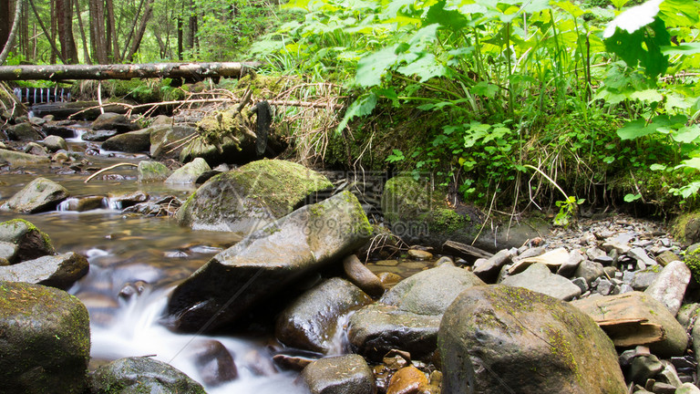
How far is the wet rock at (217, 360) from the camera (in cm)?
376.8
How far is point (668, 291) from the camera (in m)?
3.545
